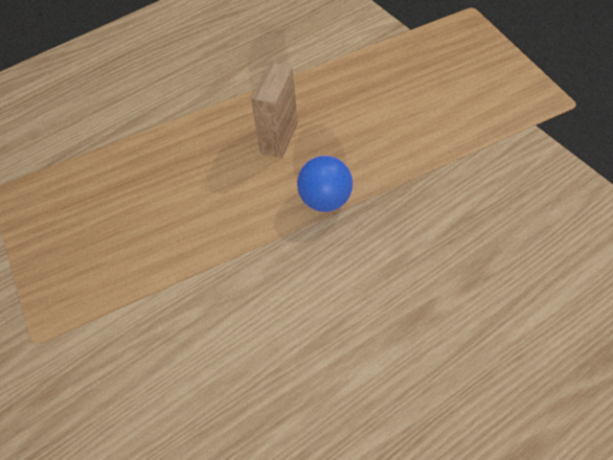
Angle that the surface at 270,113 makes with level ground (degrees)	90
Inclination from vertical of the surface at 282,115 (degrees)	0
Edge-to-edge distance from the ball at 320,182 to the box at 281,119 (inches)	1.9
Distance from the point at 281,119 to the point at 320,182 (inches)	3.7
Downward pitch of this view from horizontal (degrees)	55
